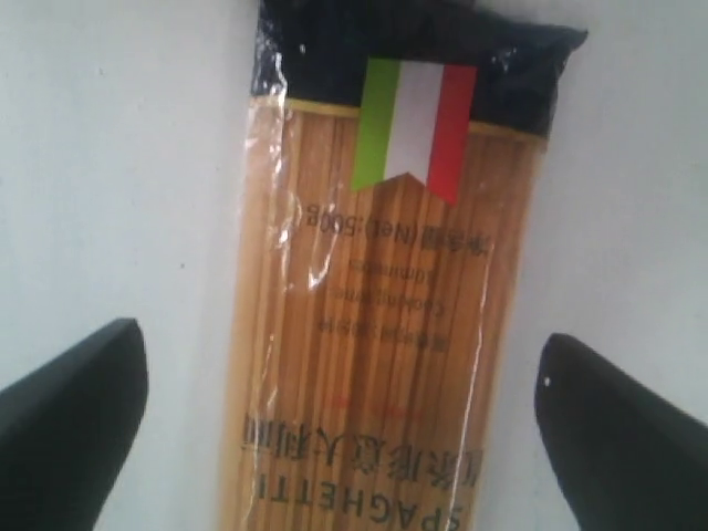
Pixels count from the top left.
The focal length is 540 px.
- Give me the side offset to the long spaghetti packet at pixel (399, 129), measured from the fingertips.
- Right: 0.5 inches
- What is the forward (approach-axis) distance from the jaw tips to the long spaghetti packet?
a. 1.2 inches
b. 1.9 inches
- b
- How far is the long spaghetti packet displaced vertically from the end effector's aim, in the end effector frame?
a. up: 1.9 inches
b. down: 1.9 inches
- a
